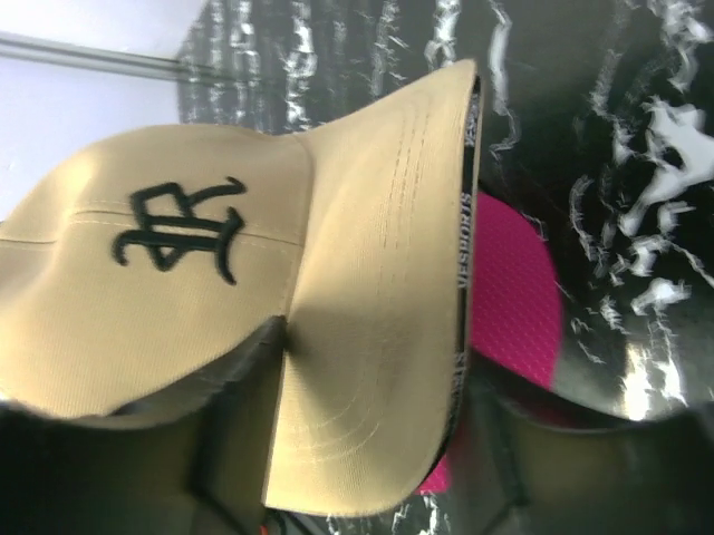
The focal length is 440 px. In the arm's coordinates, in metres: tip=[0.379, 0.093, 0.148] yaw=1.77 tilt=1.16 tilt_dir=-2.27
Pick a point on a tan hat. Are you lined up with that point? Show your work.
Tan hat: pixel (150, 253)
Where the gripper would land if lowered straight down: (356, 329)
Gap right in the picture ≈ -0.043 m
Gap up in the picture ≈ 0.026 m
Picture right, in the arm's axes = (cos(yaw), sin(yaw)) = (cos(1.77), sin(1.77)) = (-0.198, 0.980)
Picture up, in the arm's axes = (-sin(yaw), cos(yaw)) = (-0.980, -0.198)
Move = gap right * picture right + gap up * picture up = -0.043 * (-0.198, 0.980) + 0.026 * (-0.980, -0.198) = (-0.017, -0.047) m
New position = tip + move = (0.379, 0.093) + (-0.017, -0.047) = (0.362, 0.046) m
Distance to move = sqrt((-0.017)^2 + (-0.047)^2) = 0.050 m
Lined up (within 0.02 m)? 0.050 >= 0.02, so no
